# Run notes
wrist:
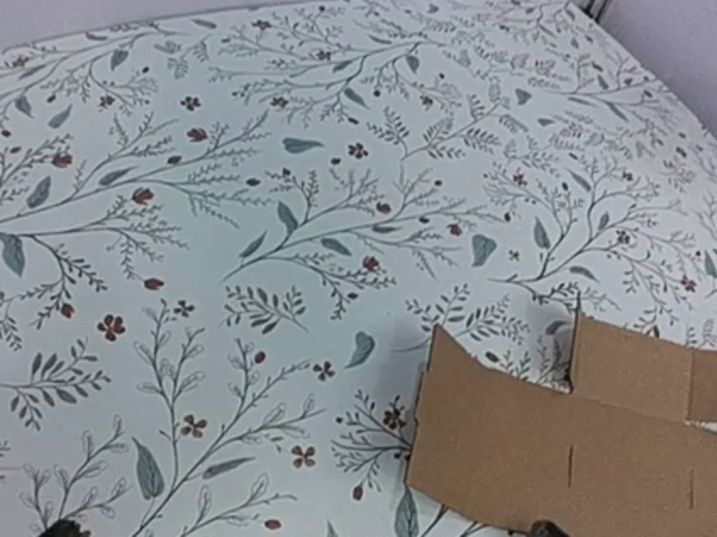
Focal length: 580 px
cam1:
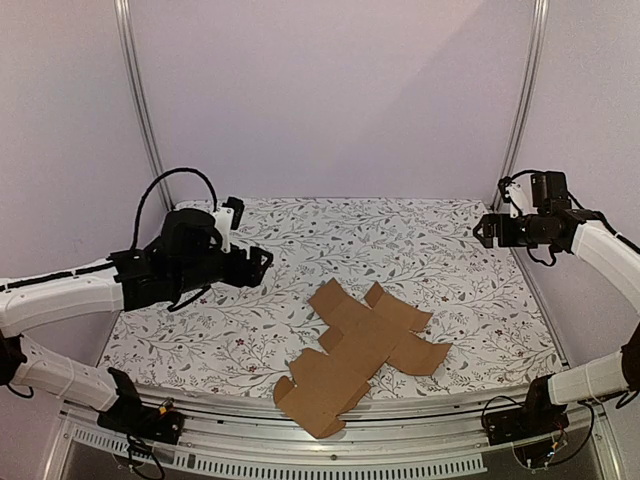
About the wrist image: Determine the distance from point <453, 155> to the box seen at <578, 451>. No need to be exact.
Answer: In the real scene, point <453, 155> and the box seen at <578, 451> are separated by 260 mm, point to point.
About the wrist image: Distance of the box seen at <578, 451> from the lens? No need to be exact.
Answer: The picture puts the box seen at <578, 451> at a depth of 341 mm.
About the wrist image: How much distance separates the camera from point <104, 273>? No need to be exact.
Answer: From the lens, point <104, 273> is about 340 mm away.
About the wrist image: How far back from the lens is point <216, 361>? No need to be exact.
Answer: Relative to the camera, point <216, 361> sits at a depth of 326 mm.
